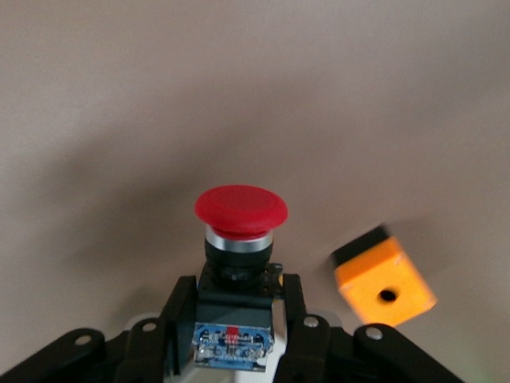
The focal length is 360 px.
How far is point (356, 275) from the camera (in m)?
0.366
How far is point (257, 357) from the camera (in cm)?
13.4
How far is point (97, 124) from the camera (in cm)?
38.1
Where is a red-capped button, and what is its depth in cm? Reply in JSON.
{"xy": [242, 212], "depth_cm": 13.1}
